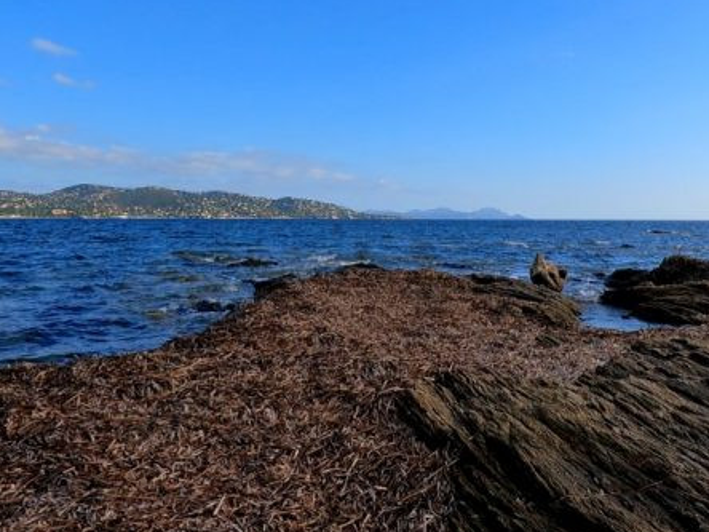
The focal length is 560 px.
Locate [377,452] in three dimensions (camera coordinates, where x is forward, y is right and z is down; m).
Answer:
(6.42, 0.28, 2.22)

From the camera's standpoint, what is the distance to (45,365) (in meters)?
10.2

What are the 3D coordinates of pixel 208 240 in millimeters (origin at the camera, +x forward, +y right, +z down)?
(77433, -19798, -3176)

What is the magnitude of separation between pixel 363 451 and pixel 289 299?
46.3 ft

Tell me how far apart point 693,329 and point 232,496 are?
1695 centimetres

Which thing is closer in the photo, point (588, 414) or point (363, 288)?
point (588, 414)

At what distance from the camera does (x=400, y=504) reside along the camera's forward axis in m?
5.51

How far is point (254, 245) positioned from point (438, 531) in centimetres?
6487

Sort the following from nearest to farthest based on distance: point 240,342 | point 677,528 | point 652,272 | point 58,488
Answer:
1. point 677,528
2. point 58,488
3. point 240,342
4. point 652,272

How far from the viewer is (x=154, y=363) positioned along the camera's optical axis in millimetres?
9679

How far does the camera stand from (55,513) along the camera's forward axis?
512 centimetres

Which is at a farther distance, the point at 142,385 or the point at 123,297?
the point at 123,297

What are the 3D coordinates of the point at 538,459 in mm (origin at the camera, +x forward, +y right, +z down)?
(5633, 1939, 2039)

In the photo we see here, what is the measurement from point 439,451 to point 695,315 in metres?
20.0

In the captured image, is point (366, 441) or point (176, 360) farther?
point (176, 360)

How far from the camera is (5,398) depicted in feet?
26.2

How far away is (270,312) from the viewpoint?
17057mm

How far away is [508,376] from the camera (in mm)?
7901

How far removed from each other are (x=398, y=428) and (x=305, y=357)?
12.1 ft

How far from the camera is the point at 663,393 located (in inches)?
283

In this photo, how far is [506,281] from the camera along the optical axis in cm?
2663

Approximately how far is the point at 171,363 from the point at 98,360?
65.2 inches

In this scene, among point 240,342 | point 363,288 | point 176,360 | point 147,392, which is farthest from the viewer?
point 363,288
